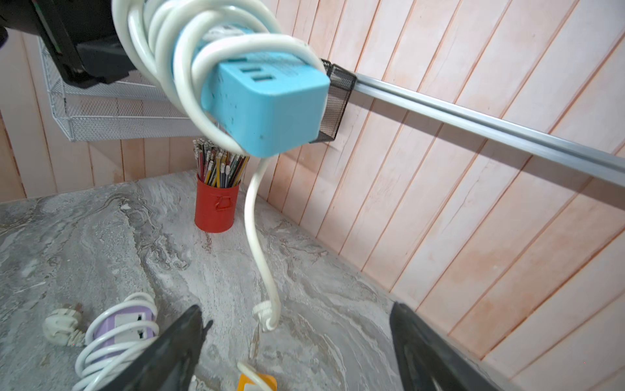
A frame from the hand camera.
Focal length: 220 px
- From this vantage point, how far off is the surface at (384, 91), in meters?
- 0.438 m
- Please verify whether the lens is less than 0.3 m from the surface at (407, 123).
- no
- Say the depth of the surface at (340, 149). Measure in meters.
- 0.558 m
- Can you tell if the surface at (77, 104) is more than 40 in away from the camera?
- no
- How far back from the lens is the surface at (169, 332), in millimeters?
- 75 mm
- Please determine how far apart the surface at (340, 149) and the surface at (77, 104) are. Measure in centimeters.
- 56.4 cm
